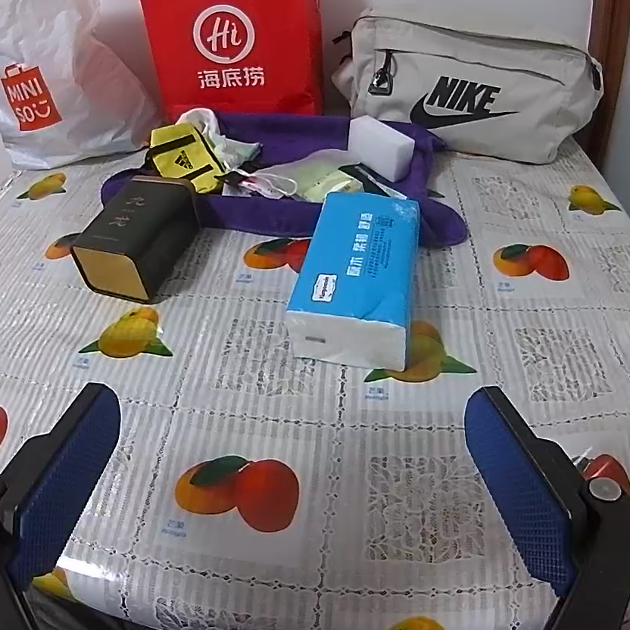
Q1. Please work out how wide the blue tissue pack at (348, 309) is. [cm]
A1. 8.5 centimetres.

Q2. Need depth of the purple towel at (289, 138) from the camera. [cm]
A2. 62.5 centimetres.

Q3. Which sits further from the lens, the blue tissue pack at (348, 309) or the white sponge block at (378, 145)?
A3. The white sponge block.

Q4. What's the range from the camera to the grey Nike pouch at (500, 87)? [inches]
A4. 20.8 inches.

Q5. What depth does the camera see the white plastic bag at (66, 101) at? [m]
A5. 0.547 metres.

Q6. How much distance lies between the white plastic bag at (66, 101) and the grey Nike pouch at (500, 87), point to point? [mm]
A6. 571 millimetres.

